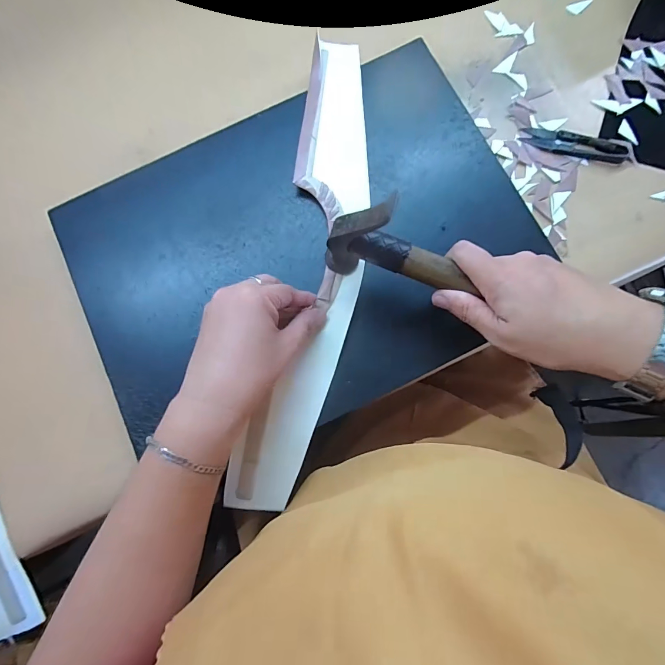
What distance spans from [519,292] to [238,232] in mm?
246

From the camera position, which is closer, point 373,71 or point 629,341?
point 629,341

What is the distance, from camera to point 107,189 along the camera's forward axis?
35.8 centimetres

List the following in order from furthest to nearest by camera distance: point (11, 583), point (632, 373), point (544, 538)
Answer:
point (11, 583) → point (632, 373) → point (544, 538)

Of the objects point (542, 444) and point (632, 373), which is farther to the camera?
point (542, 444)

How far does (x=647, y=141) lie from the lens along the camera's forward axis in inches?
14.06

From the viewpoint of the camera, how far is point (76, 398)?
38.2 centimetres

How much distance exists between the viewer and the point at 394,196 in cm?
34.2

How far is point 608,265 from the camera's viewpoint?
339 millimetres

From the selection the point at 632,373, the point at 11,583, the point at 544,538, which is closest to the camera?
the point at 544,538

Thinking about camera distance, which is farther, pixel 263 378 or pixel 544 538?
pixel 263 378

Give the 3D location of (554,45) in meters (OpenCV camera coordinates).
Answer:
(0.230, -0.298, 0.379)

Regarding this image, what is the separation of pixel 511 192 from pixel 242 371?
0.289 meters

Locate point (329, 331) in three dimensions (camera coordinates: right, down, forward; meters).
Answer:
(-0.003, -0.001, 0.321)

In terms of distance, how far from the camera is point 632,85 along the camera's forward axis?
14.52 inches

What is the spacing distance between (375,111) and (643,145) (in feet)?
0.862

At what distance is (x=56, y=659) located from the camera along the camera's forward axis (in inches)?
8.52

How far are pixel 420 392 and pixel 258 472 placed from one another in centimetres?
20.4

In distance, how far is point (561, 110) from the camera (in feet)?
1.224

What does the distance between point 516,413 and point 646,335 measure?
216mm

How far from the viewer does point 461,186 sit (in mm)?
341

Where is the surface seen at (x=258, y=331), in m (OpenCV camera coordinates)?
(-0.052, -0.001, 0.256)

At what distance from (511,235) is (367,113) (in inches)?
7.10
